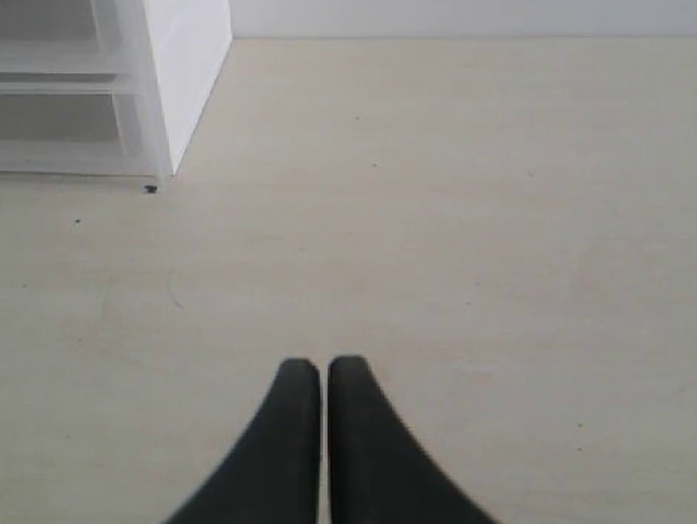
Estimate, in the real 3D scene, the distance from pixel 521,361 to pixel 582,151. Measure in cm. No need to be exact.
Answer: 21 cm
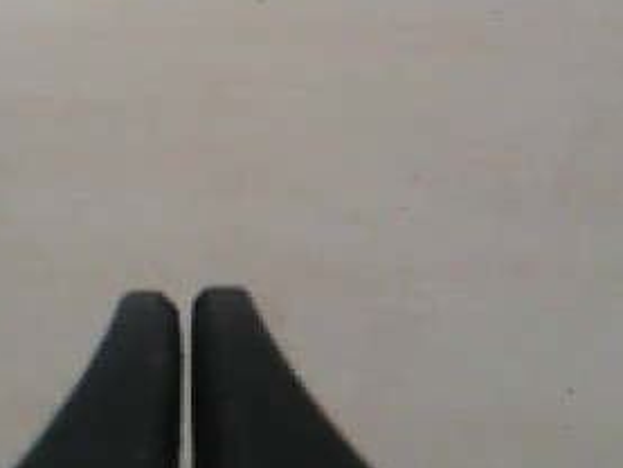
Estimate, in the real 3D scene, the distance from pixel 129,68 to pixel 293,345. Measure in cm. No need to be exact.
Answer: 16 cm
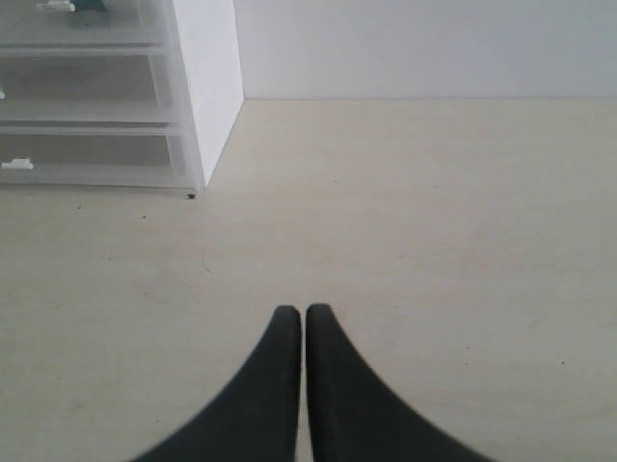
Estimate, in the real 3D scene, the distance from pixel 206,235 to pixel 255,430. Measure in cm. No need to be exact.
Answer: 38 cm
